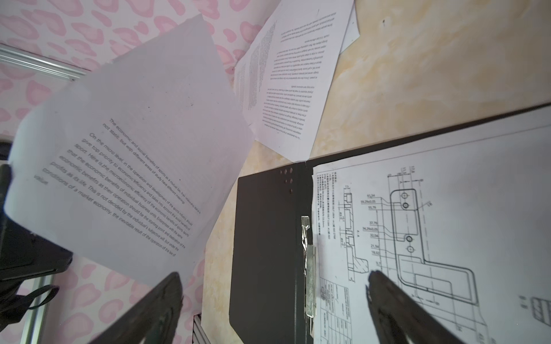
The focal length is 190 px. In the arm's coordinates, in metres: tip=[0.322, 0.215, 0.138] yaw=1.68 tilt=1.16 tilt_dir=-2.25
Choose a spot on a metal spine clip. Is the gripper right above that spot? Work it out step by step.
Metal spine clip: pixel (309, 268)
Going straight down, the gripper lands at: (402, 257)
Gap right in the image: about -0.112 m
Gap up in the image: about -0.025 m
Image right, in the arm's axes = (cos(yaw), sin(yaw)) = (cos(1.68), sin(1.68)) = (-0.109, 0.994)
Image up, in the arm's axes = (-sin(yaw), cos(yaw)) = (-0.994, -0.109)
Move = gap right * image right + gap up * image up = -0.112 * (-0.109, 0.994) + (-0.025) * (-0.994, -0.109) = (0.037, -0.109) m
Target = tip + move = (0.322, 0.215) + (0.037, -0.109) = (0.359, 0.106) m
Distance to move = sqrt(0.037^2 + (-0.109)^2) = 0.115 m
Lined up (within 0.02 m)? 0.115 >= 0.02, so no
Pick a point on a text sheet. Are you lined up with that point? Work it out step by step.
Text sheet: pixel (134, 166)
Going straight down, the gripper lands at: (402, 257)
Gap right in the image: about -0.115 m
Gap up in the image: about 0.073 m
Image right, in the arm's axes = (cos(yaw), sin(yaw)) = (cos(1.68), sin(1.68)) = (-0.109, 0.994)
Image up, in the arm's axes = (-sin(yaw), cos(yaw)) = (-0.994, -0.109)
Move = gap right * image right + gap up * image up = -0.115 * (-0.109, 0.994) + 0.073 * (-0.994, -0.109) = (-0.060, -0.122) m
Target = tip + move = (0.322, 0.215) + (-0.060, -0.122) = (0.262, 0.093) m
Distance to move = sqrt((-0.060)^2 + (-0.122)^2) = 0.136 m
Lined up (within 0.02 m)? 0.136 >= 0.02, so no
